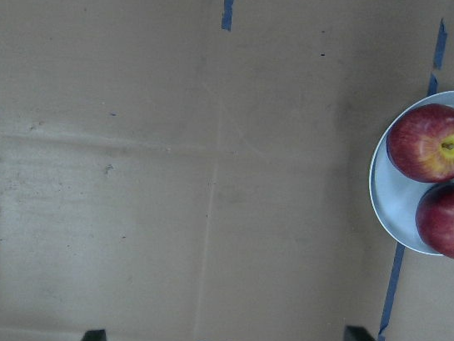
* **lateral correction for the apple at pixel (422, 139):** right
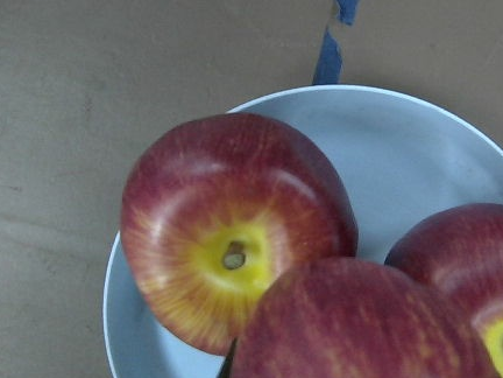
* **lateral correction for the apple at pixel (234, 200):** left
